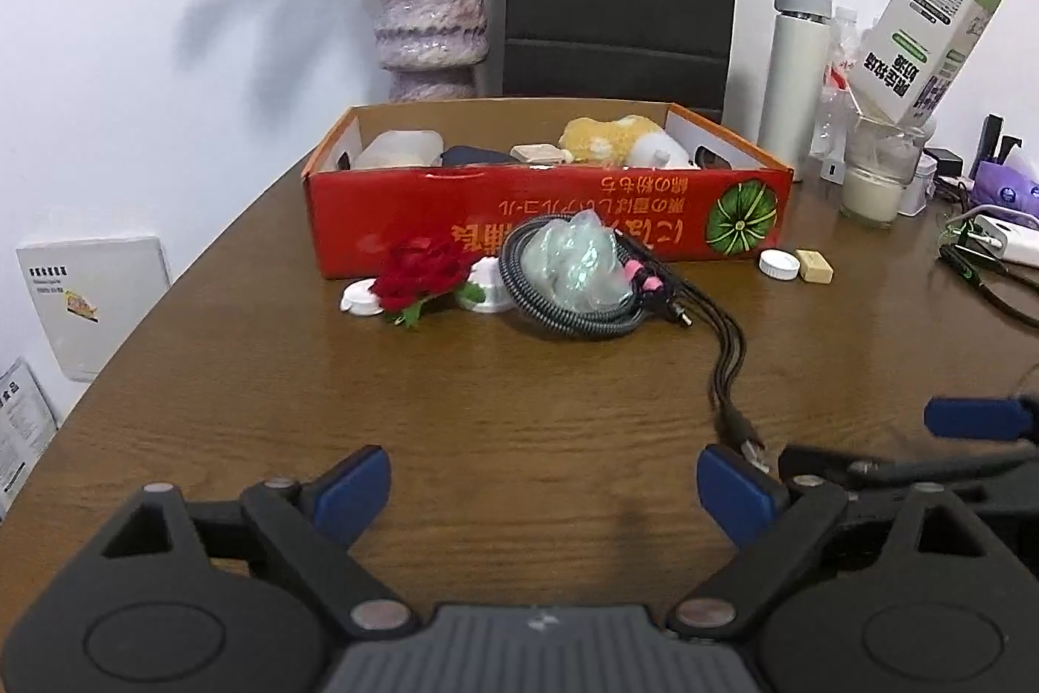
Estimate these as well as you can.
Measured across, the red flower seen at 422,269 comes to 3cm.
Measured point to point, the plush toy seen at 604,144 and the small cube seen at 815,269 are 22cm apart.
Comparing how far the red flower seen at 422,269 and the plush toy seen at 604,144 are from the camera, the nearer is the red flower.
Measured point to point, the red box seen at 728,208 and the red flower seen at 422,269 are 21cm apart.
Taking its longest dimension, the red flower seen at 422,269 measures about 6cm.
